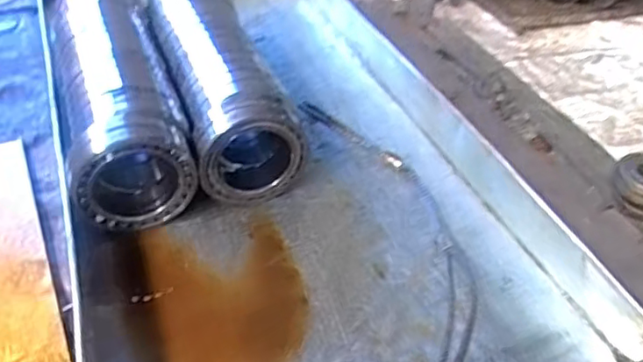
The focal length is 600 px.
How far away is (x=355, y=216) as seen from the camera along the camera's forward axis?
3.333 ft

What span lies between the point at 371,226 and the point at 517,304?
25.8 cm

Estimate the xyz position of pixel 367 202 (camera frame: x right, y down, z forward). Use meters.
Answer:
(0.081, 0.036, 1.040)

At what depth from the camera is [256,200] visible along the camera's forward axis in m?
1.020

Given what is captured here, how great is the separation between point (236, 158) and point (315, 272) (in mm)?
248

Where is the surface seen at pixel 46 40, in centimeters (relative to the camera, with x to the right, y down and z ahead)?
(-59.0, -30.2, 129.7)

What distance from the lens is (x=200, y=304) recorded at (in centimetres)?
90.6

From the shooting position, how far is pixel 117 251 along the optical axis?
0.985m

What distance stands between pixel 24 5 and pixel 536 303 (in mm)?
1778

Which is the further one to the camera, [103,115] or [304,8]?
[304,8]

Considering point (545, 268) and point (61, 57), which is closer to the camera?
point (545, 268)

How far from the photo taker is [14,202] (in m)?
1.182

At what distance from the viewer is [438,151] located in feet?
3.675

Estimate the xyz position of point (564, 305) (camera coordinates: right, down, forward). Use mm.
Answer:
(358, 183, 881)

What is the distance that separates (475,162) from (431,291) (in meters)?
0.257

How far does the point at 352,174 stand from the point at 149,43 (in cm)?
47.9

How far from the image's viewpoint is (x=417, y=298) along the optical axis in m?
0.887

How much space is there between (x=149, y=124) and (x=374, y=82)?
528 mm

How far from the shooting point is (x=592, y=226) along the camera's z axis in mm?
1001

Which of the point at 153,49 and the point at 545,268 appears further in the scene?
the point at 153,49

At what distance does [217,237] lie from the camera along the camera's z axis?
3.244ft

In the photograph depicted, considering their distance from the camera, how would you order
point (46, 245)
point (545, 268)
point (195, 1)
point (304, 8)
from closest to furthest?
point (545, 268) < point (46, 245) < point (195, 1) < point (304, 8)

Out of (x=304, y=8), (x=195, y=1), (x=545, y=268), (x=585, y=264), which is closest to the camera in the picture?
(x=585, y=264)
